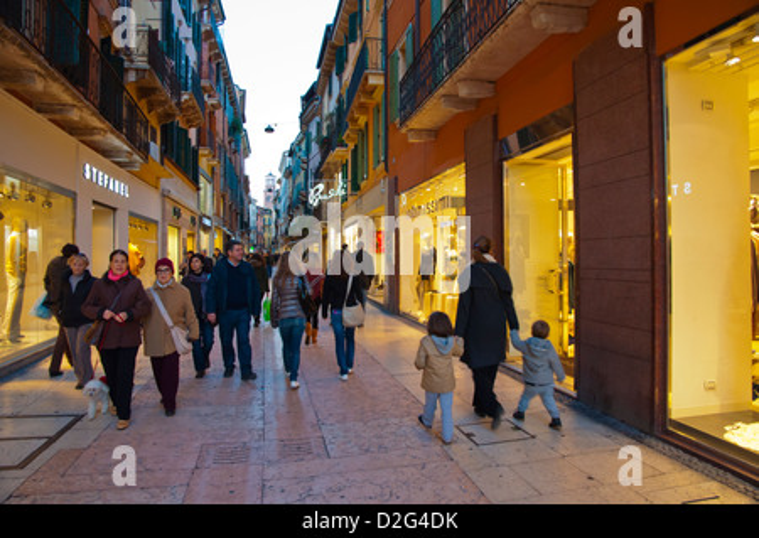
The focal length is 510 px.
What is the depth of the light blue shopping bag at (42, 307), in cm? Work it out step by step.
Endpoints: (45, 292), (45, 319)
True span ≈ 36.1 cm
Span in pixels = 319 - 292 = 27 px
Depth = focal length × true span / span in pixels = 510 × 36.1 / 27 = 681.9 cm
